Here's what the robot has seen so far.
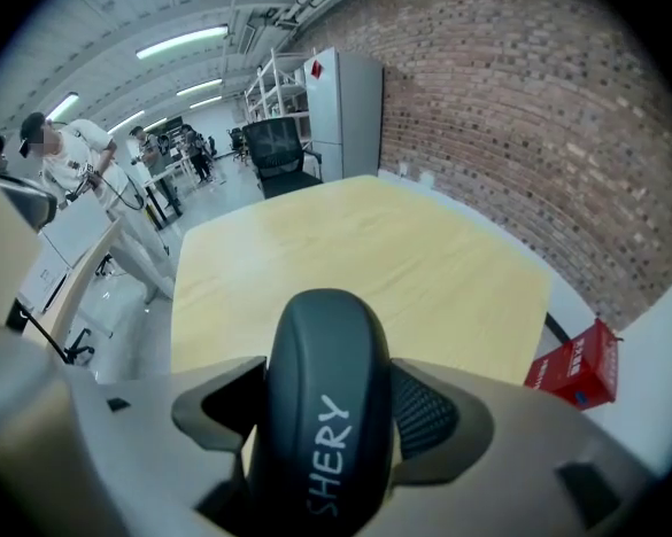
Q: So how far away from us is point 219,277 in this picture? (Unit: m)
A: 0.24
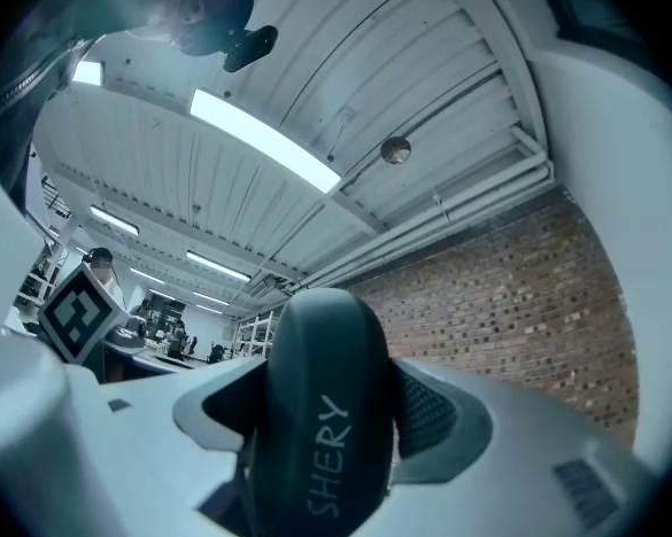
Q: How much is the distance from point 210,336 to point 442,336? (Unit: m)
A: 6.02
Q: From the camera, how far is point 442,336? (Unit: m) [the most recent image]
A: 1.28
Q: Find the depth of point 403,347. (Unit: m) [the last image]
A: 1.52
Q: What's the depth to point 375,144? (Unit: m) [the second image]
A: 1.22
